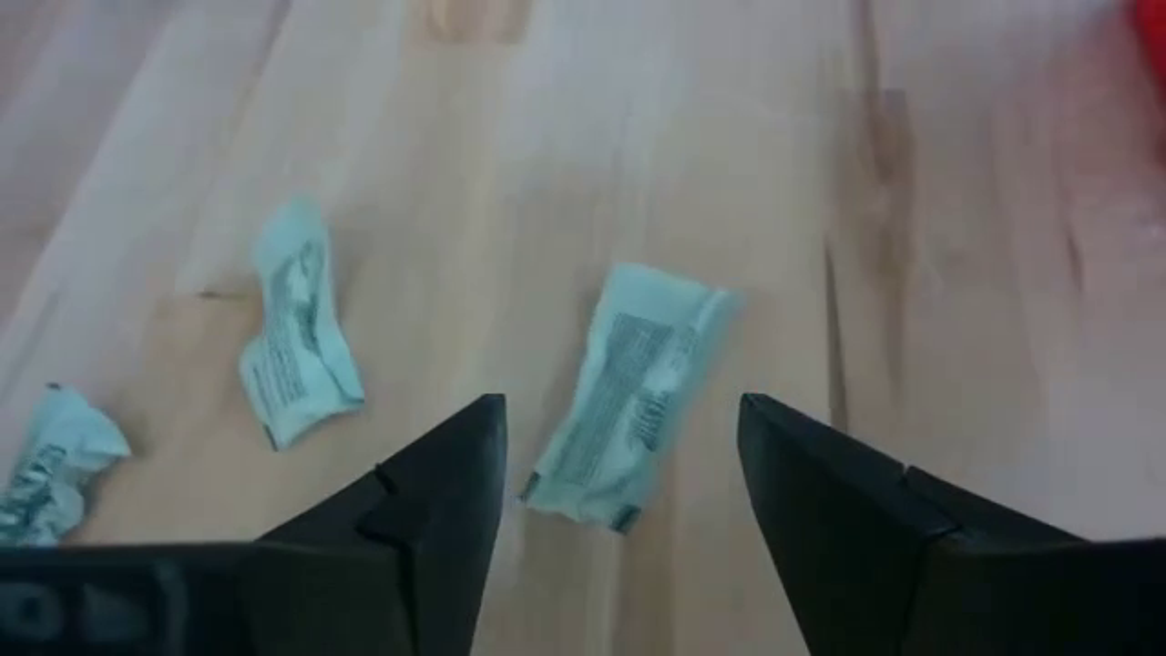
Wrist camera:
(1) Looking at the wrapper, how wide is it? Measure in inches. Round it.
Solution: 1in
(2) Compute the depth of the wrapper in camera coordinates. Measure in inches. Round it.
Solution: 5in
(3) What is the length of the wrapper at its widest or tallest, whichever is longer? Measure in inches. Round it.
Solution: 2in
